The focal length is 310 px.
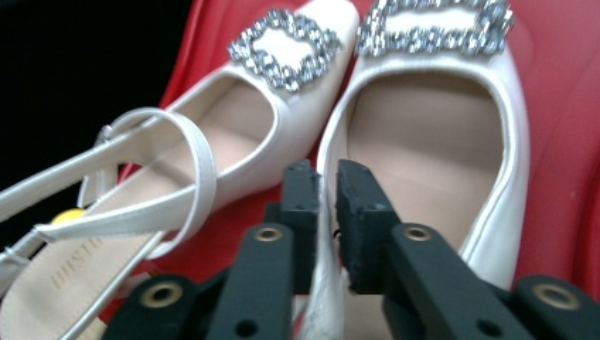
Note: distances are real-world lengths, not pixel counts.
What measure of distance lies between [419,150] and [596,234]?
0.07m

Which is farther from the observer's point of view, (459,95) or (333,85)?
(333,85)

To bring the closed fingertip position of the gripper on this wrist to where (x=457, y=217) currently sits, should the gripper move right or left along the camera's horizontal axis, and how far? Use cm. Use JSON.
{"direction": "right", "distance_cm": 5.8}

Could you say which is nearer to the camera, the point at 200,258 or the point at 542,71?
the point at 542,71

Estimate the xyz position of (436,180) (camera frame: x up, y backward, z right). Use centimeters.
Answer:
(-0.5, -14.3, 6.4)

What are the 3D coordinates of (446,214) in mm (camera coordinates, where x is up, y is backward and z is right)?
(-20, -133, 64)

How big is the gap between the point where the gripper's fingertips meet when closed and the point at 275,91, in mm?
57

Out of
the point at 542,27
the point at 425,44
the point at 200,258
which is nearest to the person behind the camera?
the point at 425,44

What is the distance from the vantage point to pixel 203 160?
126mm

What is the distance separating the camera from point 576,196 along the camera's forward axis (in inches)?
4.78

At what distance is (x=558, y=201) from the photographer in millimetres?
124

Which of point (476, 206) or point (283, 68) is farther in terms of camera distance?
point (283, 68)

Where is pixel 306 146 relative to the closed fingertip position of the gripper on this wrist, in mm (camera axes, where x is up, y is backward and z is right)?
(19, -50, -5)

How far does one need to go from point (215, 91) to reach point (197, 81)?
0.07 metres

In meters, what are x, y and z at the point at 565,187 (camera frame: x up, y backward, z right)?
(-0.007, -0.124, 0.108)

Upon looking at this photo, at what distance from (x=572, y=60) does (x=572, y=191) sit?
0.191 feet

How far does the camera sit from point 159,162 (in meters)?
0.17

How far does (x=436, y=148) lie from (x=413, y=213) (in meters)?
0.03

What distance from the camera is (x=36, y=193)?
0.453 feet

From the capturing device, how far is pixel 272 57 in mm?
151

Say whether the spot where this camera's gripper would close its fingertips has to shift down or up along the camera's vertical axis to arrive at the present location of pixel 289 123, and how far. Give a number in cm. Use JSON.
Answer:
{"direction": "up", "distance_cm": 2.8}

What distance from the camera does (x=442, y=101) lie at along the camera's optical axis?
0.446ft

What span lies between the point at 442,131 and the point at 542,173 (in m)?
0.04

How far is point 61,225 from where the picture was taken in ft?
0.40

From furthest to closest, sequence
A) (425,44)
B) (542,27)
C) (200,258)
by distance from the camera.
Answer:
(200,258), (542,27), (425,44)

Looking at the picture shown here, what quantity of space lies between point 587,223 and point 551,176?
0.83 inches

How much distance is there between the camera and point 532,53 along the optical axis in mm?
141
